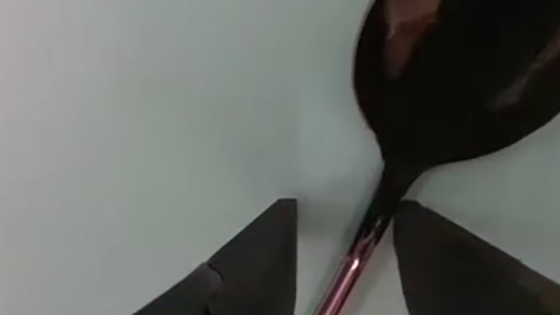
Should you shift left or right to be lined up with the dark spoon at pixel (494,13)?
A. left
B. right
B

